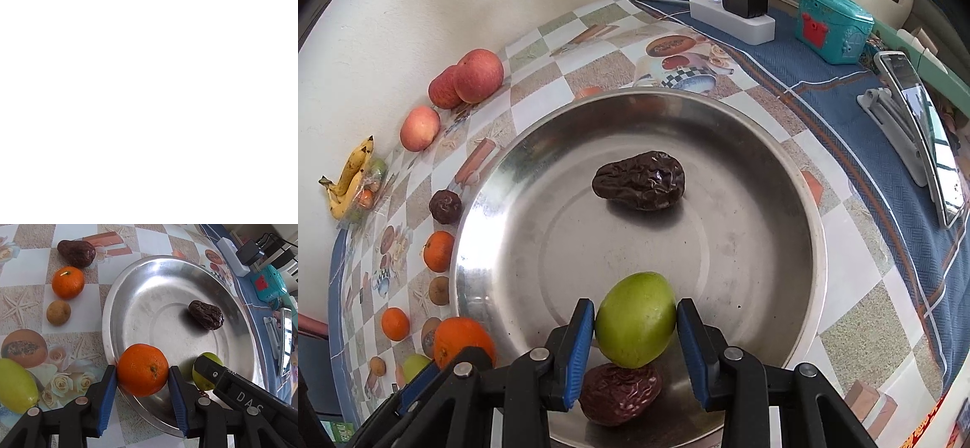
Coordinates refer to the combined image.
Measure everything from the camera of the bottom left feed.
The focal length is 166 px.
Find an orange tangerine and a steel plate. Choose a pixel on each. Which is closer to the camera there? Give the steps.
Orange tangerine: pixel (142, 369), depth ~ 10.5 cm
Steel plate: pixel (138, 287), depth ~ 19.9 cm
Compare the depths: 10.5 < 19.9
Closer: orange tangerine
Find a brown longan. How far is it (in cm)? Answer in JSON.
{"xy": [58, 312], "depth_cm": 14.1}
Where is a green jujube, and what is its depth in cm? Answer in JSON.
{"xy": [13, 385], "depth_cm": 9.2}
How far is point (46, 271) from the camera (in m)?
0.170
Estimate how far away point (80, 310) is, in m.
0.171
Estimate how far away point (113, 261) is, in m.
0.211
